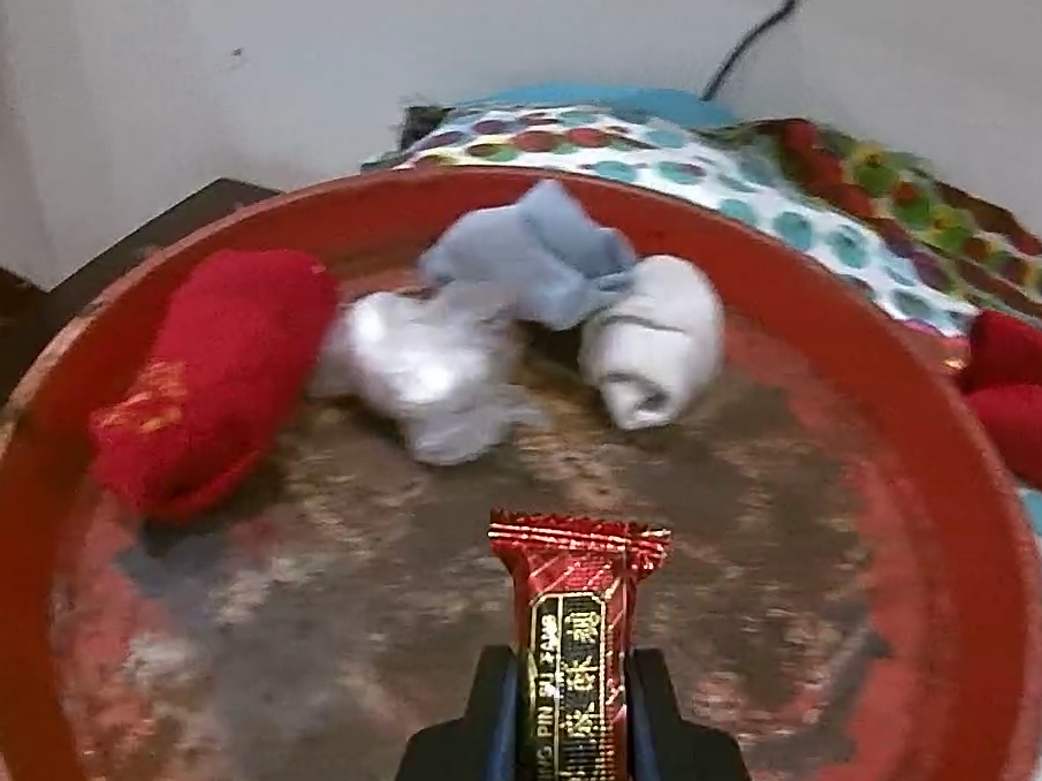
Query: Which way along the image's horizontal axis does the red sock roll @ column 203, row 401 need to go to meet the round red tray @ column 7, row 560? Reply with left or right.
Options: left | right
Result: left
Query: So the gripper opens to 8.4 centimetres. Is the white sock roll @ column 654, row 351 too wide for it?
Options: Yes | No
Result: No
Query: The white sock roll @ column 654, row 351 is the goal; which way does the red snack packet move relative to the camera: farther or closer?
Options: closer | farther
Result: farther
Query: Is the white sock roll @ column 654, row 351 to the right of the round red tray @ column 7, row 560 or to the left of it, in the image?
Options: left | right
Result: right
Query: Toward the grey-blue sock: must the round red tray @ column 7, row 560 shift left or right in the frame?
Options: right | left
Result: right
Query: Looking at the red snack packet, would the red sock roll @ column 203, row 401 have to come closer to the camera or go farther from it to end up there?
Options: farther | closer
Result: closer
